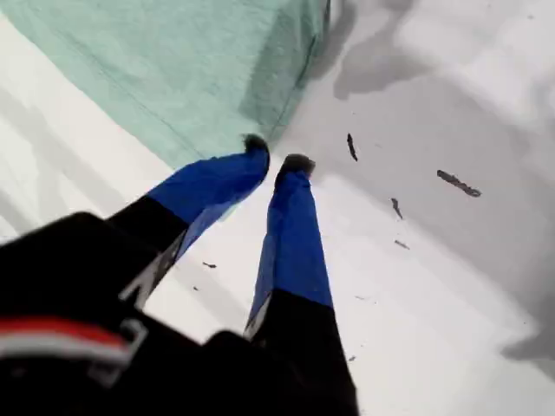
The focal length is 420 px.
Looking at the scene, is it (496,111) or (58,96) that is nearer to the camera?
(496,111)

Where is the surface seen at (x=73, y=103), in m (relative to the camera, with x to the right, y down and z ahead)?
(-0.146, -0.076, 0.310)

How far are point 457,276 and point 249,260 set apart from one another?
0.436ft

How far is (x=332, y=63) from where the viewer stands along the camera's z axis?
0.19m

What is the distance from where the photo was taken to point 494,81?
0.509 ft

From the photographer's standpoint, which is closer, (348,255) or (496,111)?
(496,111)

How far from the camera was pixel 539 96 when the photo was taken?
150 millimetres

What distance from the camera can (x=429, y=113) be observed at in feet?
0.57

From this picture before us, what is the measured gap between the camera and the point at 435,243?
0.655 feet

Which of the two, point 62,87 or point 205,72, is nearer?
point 205,72

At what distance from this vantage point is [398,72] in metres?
0.17

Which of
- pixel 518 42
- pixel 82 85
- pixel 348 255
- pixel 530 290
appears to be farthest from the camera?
pixel 82 85

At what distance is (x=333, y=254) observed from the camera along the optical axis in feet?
0.78

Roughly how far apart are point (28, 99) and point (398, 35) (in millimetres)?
303

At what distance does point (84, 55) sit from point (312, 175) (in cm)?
16.7

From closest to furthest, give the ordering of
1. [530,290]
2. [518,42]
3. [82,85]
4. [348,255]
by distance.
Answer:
[518,42] < [530,290] < [348,255] < [82,85]

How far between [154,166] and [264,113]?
0.355 ft

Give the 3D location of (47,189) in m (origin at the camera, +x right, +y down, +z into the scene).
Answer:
(-0.212, -0.017, 0.400)

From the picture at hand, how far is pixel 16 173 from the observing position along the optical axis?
0.42m

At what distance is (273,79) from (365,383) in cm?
19.8

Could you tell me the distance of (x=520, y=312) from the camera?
19.3 centimetres

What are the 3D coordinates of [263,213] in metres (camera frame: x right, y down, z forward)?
(-0.007, 0.003, 0.256)

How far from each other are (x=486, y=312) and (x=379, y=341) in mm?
69
